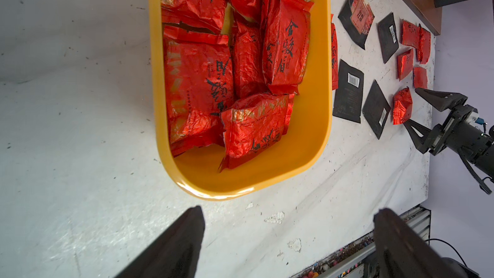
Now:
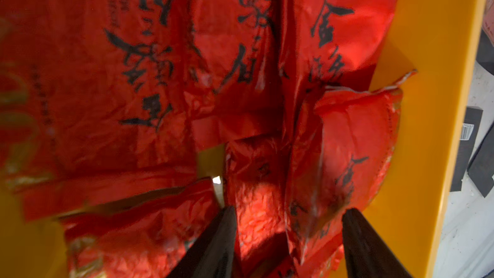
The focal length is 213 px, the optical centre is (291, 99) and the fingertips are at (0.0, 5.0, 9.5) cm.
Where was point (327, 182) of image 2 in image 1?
[281, 29]
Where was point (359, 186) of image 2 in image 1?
[296, 39]
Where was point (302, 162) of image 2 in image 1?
[273, 19]
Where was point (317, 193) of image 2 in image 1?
[280, 33]
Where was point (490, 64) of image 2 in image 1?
[360, 43]
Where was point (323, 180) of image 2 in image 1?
[279, 27]
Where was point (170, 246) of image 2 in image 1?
[209, 61]
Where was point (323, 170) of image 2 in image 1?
[279, 23]
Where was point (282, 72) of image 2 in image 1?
out of view
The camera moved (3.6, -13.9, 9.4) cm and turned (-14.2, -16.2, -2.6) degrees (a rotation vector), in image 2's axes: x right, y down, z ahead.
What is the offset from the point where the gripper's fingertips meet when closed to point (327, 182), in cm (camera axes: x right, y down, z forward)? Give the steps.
Same point in image 1: (281, 29)
Lens distortion: small, but non-square pixels can throw off triangulation
Estimated depth ≈ 8.0 cm
Right of the camera ≈ 1.3 cm
Down from the camera ≈ 2.9 cm
Offset = (right, down, depth) − fingertips = (1.3, 2.9, 8.0) − (0.0, 5.0, 9.5) = (1.3, -2.1, -1.5) cm
Between the fingers? no
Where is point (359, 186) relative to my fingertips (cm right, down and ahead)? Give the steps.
Same point in image 1: (296, 39)
Lens distortion: small
With the camera's turn undone = (296, 39) rotated by (14.2, 16.2, 2.6) degrees = (368, -27)
Parallax in y = -27 − 186 = -213 px
Pixels from centre = -27 − 99 = -126 px
Depth = (focal length × move down − pixels from centre × move ahead) / parallax = (213 × (-13.9) − (-126) × 9.4) / (-213) = (-2960.7 − (-1184.4)) / (-213) = -1776.3 / (-213) = 8.3 cm
Right of the camera ≈ 2.7 cm
Down from the camera ≈ 3.2 cm
Offset = (right, down, depth) − fingertips = (2.7, 3.2, 8.3) − (0.0, 5.0, 9.5) = (2.7, -1.8, -1.2) cm
Between the fingers? no
